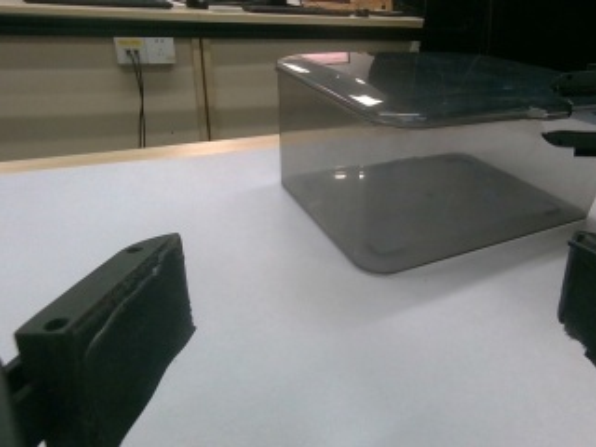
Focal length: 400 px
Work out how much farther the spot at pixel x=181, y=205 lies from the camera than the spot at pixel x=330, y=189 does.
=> 53 millimeters
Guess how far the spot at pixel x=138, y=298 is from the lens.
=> 73 millimeters
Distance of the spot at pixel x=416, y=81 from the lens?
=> 246 millimeters
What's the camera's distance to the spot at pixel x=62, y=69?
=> 1235 millimeters
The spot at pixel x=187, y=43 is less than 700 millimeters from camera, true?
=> no
